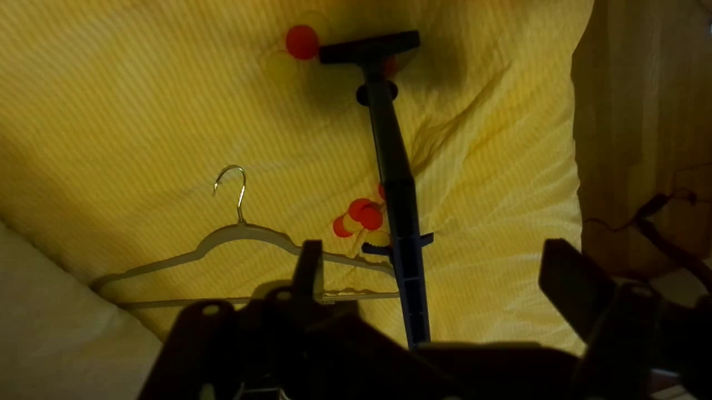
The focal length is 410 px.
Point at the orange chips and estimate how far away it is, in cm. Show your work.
Location: (302, 43)
Edges: (285, 42), (319, 42)
Span in pixels = 319 - 285 = 34 px
True span ≈ 3.2 cm
Distance from the camera = focal length · true span / span in pixels = 410 · 3.2 / 34 = 38.6 cm
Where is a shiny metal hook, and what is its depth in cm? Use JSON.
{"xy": [239, 204], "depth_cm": 48.5}
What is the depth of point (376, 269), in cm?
56.7
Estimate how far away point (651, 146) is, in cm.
154.8
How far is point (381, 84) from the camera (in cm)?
32.4
